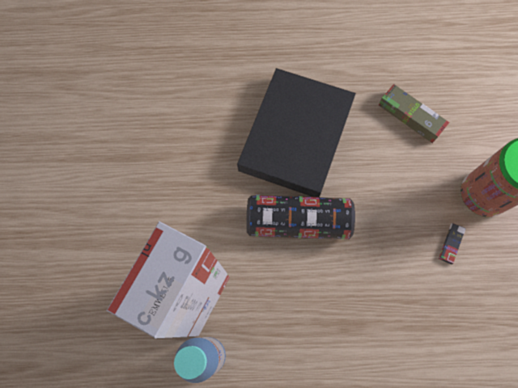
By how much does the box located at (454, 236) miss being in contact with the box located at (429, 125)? 11 centimetres
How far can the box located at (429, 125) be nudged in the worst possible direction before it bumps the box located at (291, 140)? 4 centimetres
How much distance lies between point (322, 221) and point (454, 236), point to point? 18 centimetres
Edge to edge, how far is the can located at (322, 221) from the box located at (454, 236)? 12 centimetres
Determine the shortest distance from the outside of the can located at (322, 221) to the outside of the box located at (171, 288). 6 centimetres
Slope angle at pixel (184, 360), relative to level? 0 degrees
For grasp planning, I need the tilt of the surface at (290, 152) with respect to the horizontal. 0 degrees
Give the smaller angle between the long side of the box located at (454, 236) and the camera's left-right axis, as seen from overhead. 65 degrees
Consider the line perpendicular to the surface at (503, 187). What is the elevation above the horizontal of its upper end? 0 degrees
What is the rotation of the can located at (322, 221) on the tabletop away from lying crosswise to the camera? 2 degrees
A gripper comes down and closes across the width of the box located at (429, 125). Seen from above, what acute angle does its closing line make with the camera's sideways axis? 45 degrees
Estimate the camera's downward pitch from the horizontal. 74 degrees
